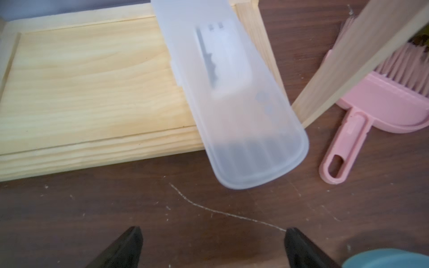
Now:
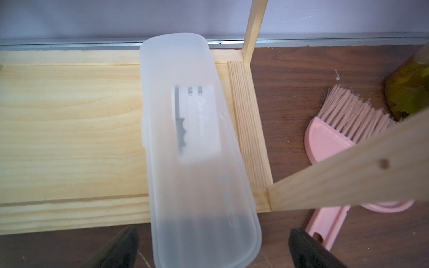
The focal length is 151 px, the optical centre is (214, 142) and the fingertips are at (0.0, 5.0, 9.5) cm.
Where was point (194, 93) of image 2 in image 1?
[216, 29]
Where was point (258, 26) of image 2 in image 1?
out of view
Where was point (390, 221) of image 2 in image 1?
[411, 140]
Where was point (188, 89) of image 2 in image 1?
[209, 26]
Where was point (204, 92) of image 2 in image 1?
[225, 27]
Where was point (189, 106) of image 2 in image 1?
[214, 42]
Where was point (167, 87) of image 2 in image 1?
[189, 27]
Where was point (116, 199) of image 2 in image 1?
[146, 134]
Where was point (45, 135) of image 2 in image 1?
[71, 89]
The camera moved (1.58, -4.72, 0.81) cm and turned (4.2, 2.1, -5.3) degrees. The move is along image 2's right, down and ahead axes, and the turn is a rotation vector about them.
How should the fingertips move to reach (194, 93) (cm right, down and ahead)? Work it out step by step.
In image 1: (216, 29)
Lens distortion: small
Without the rotation = (216, 29) rotated by (-4.2, -2.1, 5.3) degrees = (220, 46)
Disparity in y = 46 − 93 = -47 px
Pixels from centre = 46 − 142 = -96 px
Depth = (focal length × move down − pixels from centre × move ahead) / disparity = (151 × (-4.72) − (-96) × 0.81) / (-47) = (-712.72 − (-77.76)) / (-47) = -634.96 / (-47) = 13.5 cm
Right of the camera ≈ -1.8 cm
Down from the camera ≈ -4.2 cm
Offset = (right, down, depth) − fingertips = (-1.8, -4.2, 13.5) − (0.0, 5.0, 9.5) = (-1.8, -9.2, 4.0) cm
Between the fingers? no
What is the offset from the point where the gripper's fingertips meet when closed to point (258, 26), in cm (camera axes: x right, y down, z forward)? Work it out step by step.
In image 1: out of view, so can't triangulate
Depth by eye ≈ 16.3 cm
Right of the camera ≈ 4.7 cm
Down from the camera ≈ -11.9 cm
Offset = (right, down, depth) − fingertips = (4.7, -11.9, 16.3) − (0.0, 5.0, 9.5) = (4.7, -16.9, 6.8) cm
Between the fingers? no
